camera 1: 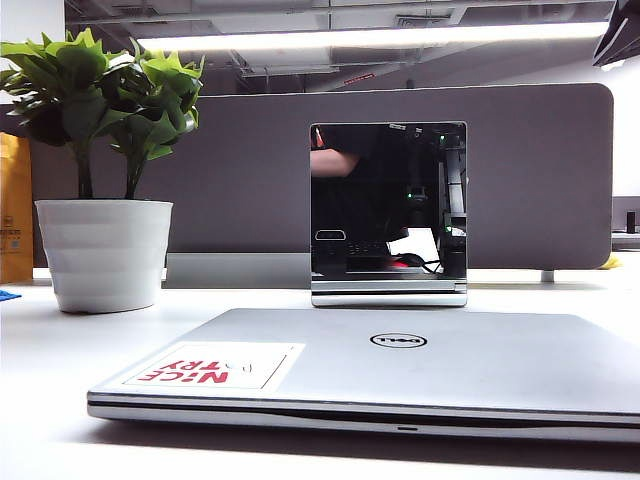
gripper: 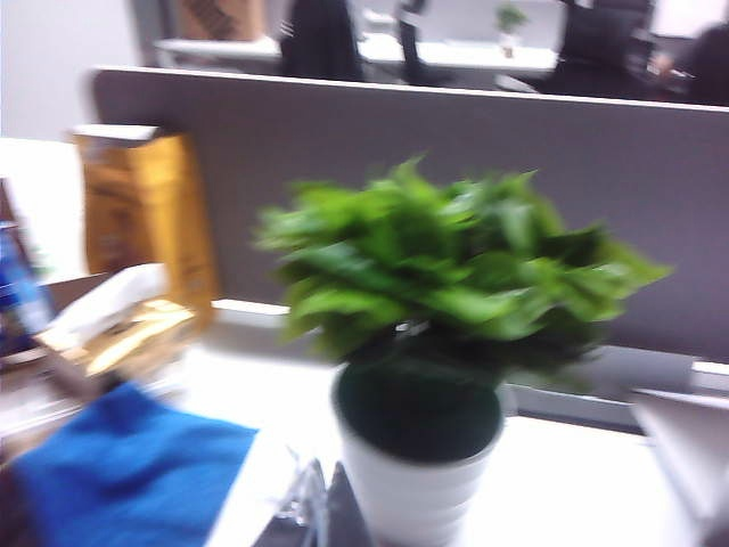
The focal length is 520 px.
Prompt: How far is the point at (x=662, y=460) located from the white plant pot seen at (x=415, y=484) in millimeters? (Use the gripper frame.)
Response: 329mm

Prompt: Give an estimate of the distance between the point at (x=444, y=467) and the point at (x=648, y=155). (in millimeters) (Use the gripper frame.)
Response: 398mm

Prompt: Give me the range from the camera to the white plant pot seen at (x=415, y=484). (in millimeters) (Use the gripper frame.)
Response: 390mm

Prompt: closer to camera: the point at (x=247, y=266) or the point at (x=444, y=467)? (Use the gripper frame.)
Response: the point at (x=444, y=467)

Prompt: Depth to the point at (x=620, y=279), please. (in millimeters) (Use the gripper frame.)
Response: 315mm

